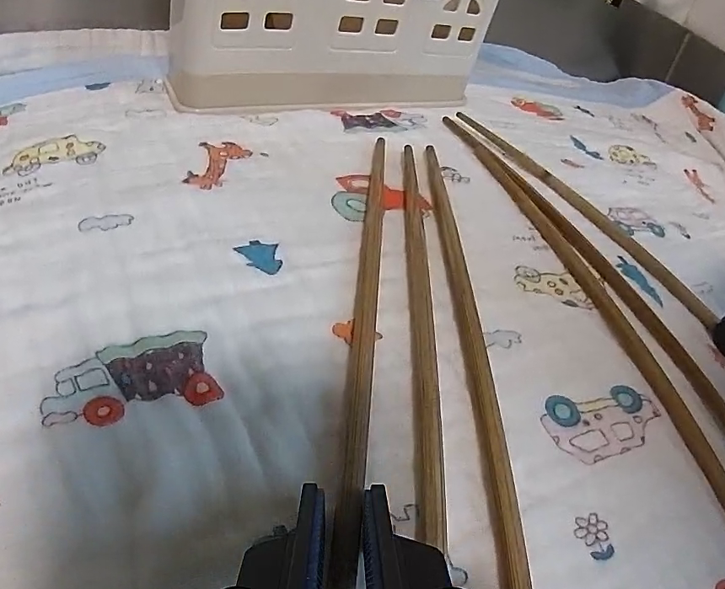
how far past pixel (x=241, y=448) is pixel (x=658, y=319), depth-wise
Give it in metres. Compared with pixel (x=241, y=448), pixel (x=658, y=319) is farther from the lens by 0.077 m.
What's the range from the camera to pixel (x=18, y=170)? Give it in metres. Pixel (x=18, y=170) lies at roughly 0.196 m from the camera.
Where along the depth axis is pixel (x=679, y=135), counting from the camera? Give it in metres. Pixel (x=679, y=135) has a depth from the camera of 0.473 m.
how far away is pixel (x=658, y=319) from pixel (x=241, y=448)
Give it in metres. The segment joining pixel (x=241, y=448) and pixel (x=658, y=319) has a length of 0.186 m.
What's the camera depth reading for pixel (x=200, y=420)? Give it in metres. The z-distance from the camera to pixel (x=200, y=420) is 0.133 m.
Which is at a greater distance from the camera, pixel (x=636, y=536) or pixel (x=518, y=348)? Between pixel (x=636, y=536) and pixel (x=518, y=348), the object deeper in the scene is pixel (x=518, y=348).
